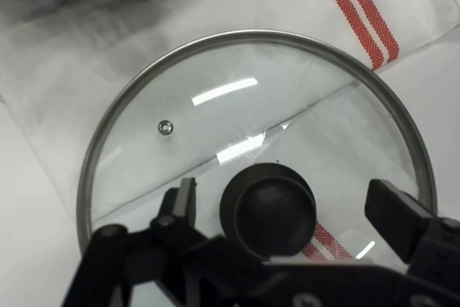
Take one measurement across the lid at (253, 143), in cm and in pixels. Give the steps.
Physical size ≈ 24.7 cm
Opposite edges: (94, 135), (427, 152)
Size in the image = sqrt((427 - 94)^2 + (152 - 135)^2) = 333 px
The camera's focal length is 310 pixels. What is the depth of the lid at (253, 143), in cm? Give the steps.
Depth = focal length * physical size / size in the image = 310 * 24.7 / 333 = 23.0 cm
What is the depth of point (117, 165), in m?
0.23
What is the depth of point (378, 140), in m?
0.24
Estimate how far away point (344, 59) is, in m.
0.24
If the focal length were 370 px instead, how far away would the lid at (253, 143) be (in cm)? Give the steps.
Depth = focal length * physical size / size in the image = 370 * 24.7 / 333 = 27.4 cm
